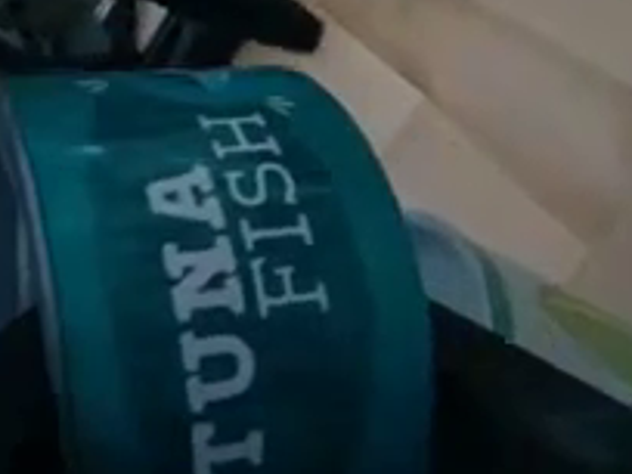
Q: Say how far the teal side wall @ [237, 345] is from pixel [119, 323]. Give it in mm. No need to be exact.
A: 10 millimetres.
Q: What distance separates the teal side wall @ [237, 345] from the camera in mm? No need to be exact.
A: 81 millimetres.
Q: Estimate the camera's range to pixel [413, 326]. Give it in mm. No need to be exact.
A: 88 millimetres.
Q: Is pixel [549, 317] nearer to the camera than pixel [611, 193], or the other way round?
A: Pixel [549, 317].
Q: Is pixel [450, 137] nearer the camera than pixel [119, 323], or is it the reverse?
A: Pixel [119, 323].
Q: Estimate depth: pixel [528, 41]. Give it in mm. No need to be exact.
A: 411 millimetres.
